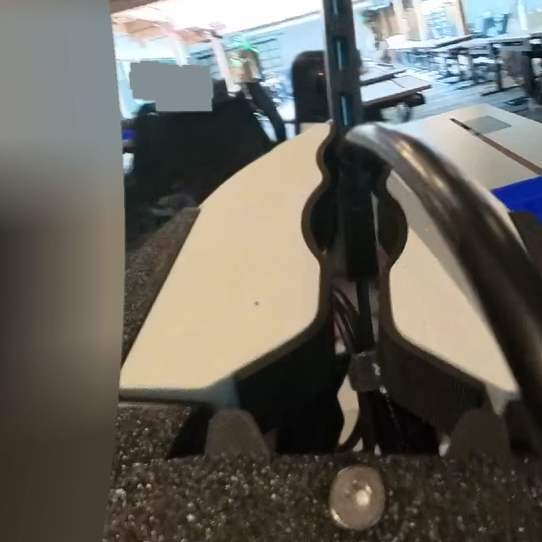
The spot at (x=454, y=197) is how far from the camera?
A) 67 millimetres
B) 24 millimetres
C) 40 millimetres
A
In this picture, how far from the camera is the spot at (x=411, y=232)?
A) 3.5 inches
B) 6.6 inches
A
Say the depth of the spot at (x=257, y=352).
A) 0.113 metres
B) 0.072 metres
B
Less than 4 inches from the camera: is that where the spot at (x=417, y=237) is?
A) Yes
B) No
A
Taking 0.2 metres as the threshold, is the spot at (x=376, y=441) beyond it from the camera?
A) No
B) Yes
A
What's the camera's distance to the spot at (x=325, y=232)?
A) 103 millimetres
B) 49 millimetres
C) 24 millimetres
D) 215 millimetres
A
